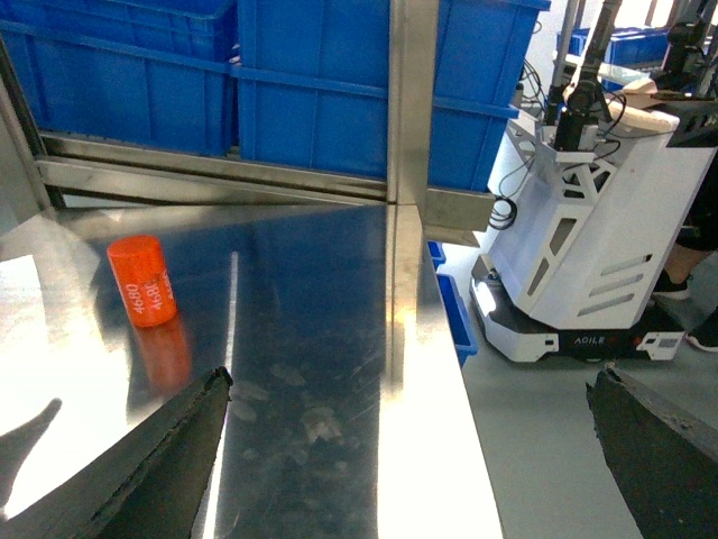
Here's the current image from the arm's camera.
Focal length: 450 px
### what's the real distance the spot at pixel (64, 72) to the spot at pixel (255, 380)
1. 3256 millimeters
2. 729 millimeters
3. 1541 millimeters
4. 345 millimeters
2

### Compute the depth of the spot at pixel (489, 328) in camera coordinates.
1. 13407 millimeters
2. 3253 millimeters
3. 6604 millimeters
4. 1603 millimeters
4

### I need to know which is nearer the camera, the spot at pixel (255, 380) or the spot at pixel (613, 265).
1. the spot at pixel (255, 380)
2. the spot at pixel (613, 265)
1

### The spot at pixel (424, 480) further away than the spot at pixel (218, 158)?
1. Yes
2. No
2

